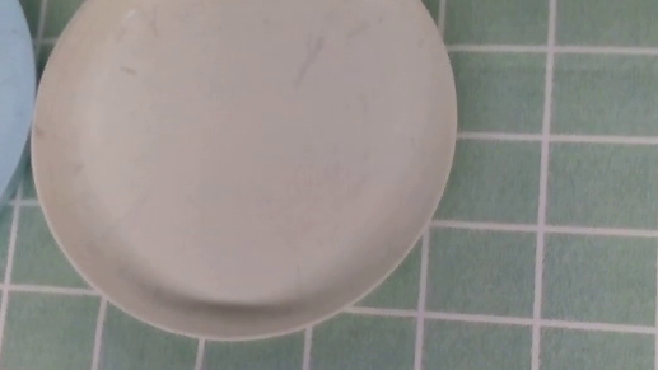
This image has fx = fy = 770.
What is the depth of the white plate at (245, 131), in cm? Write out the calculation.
Real size ≈ 19.2 cm
Edge pixels: (32, 150), (453, 150)
Size in pixels = 453 - 32 = 421 px
Distance from the camera = focal length · real size / size in pixels = 770 · 19.2 / 421 = 35.1 cm
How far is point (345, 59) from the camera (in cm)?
36.1
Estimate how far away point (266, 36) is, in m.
0.368
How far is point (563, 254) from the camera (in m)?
0.339
